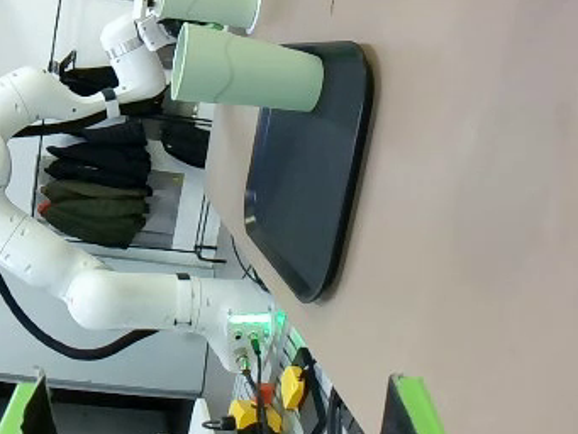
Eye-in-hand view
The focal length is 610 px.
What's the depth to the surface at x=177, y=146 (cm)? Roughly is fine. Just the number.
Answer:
431
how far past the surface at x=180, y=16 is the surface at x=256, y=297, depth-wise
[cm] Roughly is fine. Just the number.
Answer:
17
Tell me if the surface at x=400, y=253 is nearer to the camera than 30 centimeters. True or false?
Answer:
False
